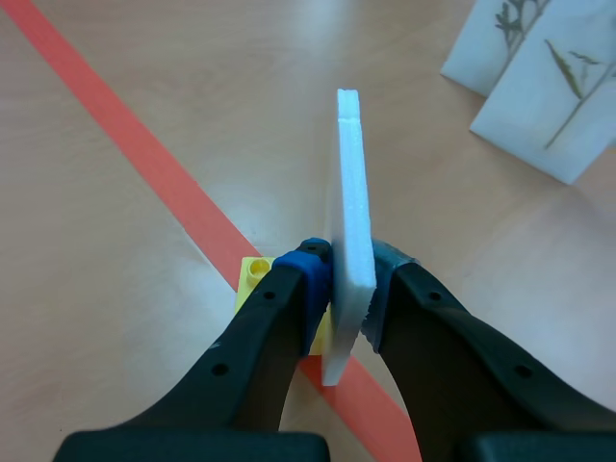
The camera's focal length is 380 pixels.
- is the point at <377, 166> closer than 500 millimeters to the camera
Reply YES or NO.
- YES
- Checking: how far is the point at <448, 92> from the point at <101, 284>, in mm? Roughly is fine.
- 277 millimeters
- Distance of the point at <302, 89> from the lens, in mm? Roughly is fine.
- 262 millimeters
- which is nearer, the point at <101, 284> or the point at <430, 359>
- the point at <430, 359>
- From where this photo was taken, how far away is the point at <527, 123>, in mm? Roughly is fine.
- 239 millimeters
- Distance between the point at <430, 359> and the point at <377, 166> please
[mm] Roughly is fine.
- 146 millimeters
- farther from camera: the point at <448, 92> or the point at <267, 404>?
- the point at <448, 92>
